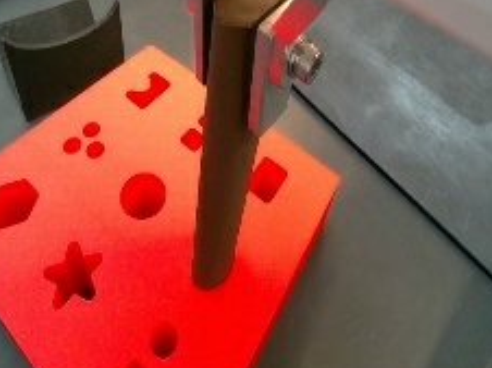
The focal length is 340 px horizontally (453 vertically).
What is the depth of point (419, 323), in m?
0.28
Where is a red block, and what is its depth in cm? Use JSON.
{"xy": [85, 266], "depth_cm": 23.8}
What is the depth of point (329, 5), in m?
0.43
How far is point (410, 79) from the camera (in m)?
0.37
